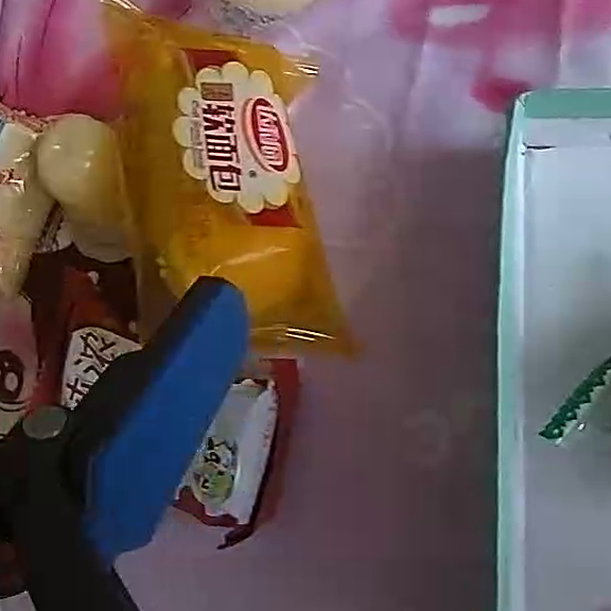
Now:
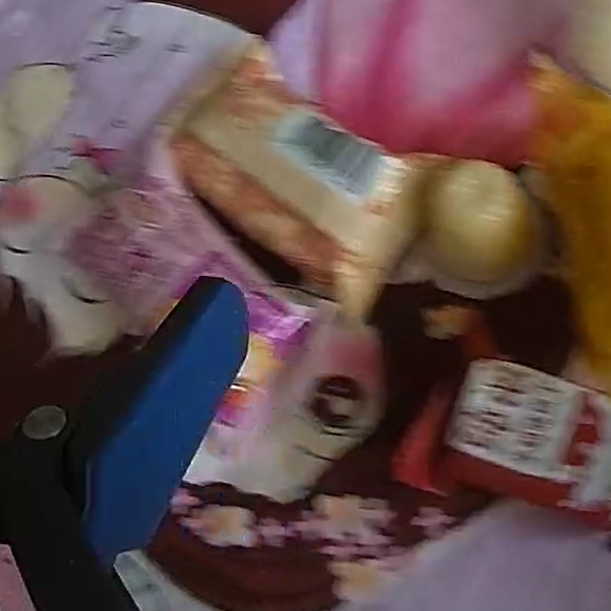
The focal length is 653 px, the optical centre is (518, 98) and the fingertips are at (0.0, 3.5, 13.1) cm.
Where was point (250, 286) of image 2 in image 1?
out of view
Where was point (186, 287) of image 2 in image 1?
out of view
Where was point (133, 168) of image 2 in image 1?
out of view
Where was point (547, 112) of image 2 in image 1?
[111, 51]
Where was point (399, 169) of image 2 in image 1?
[26, 134]
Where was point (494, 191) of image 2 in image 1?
[79, 145]
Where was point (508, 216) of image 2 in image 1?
[93, 171]
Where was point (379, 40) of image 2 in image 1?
[45, 8]
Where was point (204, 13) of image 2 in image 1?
out of view
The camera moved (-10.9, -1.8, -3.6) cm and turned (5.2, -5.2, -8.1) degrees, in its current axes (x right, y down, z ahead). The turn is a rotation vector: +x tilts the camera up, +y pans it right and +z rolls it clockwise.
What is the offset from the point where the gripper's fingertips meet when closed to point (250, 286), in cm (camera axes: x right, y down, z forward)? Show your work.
Match in image 1: out of view, so can't triangulate
Depth ~ 18.8 cm
Right of the camera ~ -8.4 cm
Down from the camera ~ 6.0 cm
Offset = (right, down, depth) - fingertips = (-8.4, 6.0, 18.8) - (0.0, 3.5, 13.1) = (-8.4, 2.5, 5.7) cm
Is that point where the fingertips would close? no
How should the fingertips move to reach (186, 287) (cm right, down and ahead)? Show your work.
Match in image 1: out of view, so can't triangulate
Depth ~ 18.0 cm
Right of the camera ~ -10.4 cm
Down from the camera ~ 5.9 cm
Offset = (right, down, depth) - fingertips = (-10.4, 5.9, 18.0) - (0.0, 3.5, 13.1) = (-10.4, 2.4, 4.9) cm
Is that point where the fingertips would close? no
